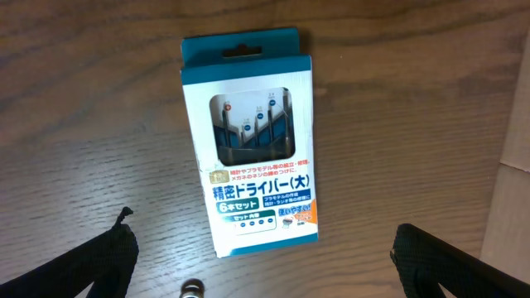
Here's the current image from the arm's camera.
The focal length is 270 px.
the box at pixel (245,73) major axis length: 147 mm.
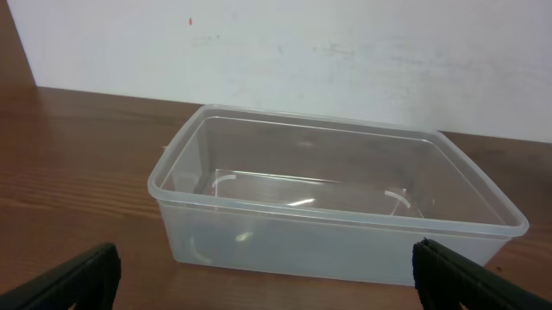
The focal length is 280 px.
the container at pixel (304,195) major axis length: 308 mm.
